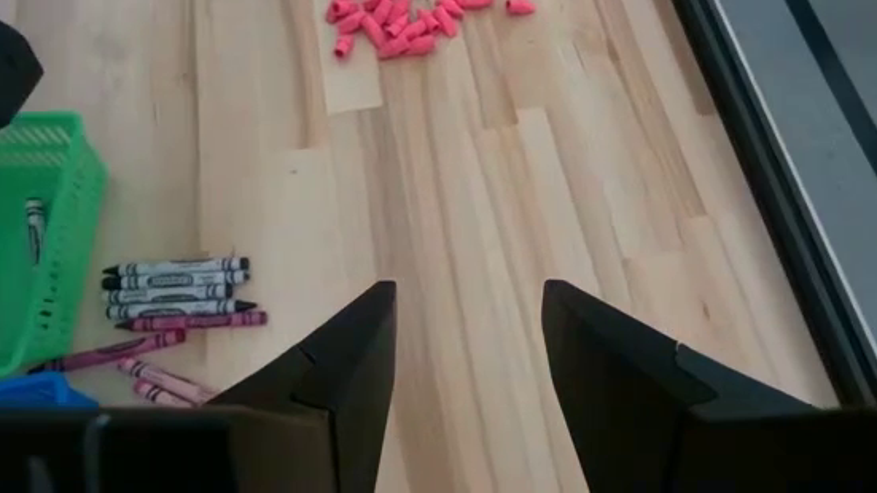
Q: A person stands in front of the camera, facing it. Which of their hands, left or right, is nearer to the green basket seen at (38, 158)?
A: Right
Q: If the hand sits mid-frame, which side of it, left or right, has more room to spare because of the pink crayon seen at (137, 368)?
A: Right
